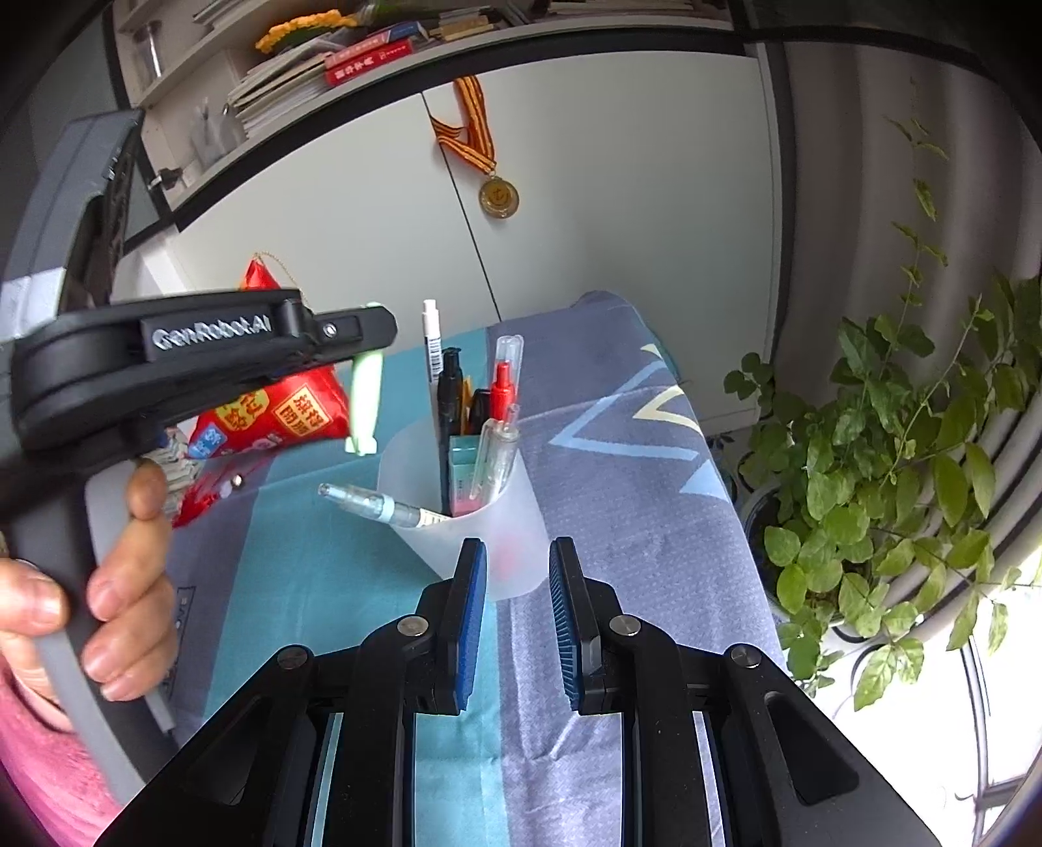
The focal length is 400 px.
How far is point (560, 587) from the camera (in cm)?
9.3
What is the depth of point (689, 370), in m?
0.750
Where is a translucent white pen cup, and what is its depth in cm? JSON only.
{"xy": [512, 528], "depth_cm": 18.0}
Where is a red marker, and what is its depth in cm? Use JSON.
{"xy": [505, 392], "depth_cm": 15.2}
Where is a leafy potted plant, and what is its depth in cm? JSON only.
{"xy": [826, 528], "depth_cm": 29.5}
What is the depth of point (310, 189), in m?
0.459
